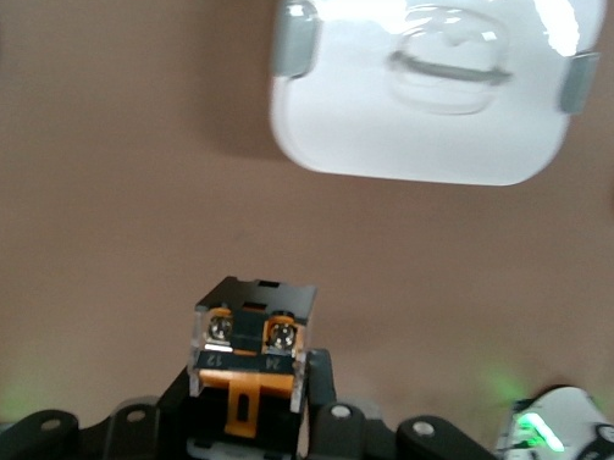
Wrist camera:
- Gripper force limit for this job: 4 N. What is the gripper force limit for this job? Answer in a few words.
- 4 N
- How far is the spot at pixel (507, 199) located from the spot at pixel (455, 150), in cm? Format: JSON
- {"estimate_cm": 27.8}
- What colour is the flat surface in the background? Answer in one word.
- Brown
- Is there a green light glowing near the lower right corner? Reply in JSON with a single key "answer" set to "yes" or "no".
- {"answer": "yes"}
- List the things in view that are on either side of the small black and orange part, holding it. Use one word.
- Fingers
